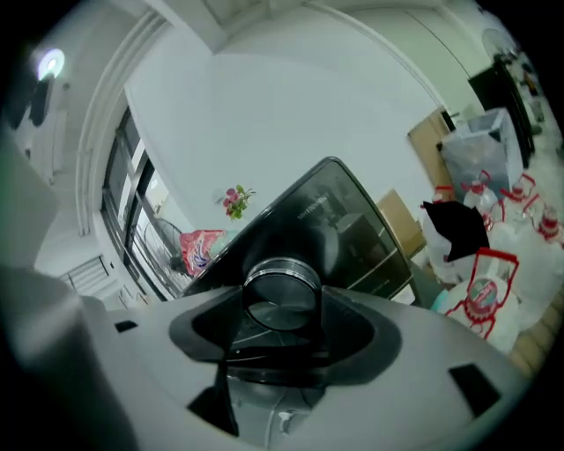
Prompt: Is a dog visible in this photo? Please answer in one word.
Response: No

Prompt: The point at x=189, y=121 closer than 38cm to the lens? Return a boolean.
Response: False

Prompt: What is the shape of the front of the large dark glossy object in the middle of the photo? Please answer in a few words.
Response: Rectangular with rounded corners

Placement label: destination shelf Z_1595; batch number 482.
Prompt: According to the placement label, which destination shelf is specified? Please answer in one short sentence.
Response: The destination shelf is Z_1595.

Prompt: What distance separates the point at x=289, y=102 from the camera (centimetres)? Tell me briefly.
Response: About 69.9cm.

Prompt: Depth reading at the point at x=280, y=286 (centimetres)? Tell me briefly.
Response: 8.8cm or so.

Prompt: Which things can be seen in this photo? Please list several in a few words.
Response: Flowers, window, cardboard, red-trimmed clear containers, dark glossy object

